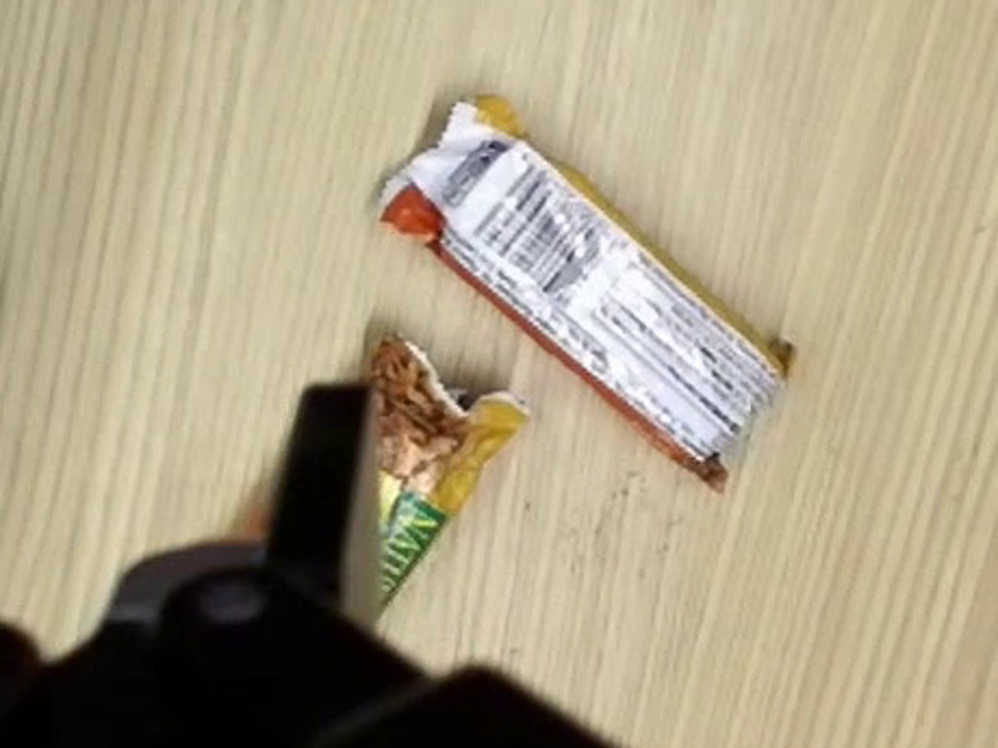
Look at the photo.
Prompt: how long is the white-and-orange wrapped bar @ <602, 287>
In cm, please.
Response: Around 11.6 cm long.

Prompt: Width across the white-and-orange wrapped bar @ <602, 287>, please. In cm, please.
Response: About 3.8 cm across.

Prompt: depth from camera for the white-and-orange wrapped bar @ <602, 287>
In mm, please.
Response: I'd estimate 417 mm.

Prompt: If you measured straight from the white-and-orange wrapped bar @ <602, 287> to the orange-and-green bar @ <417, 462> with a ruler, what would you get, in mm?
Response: Looks like 67 mm.

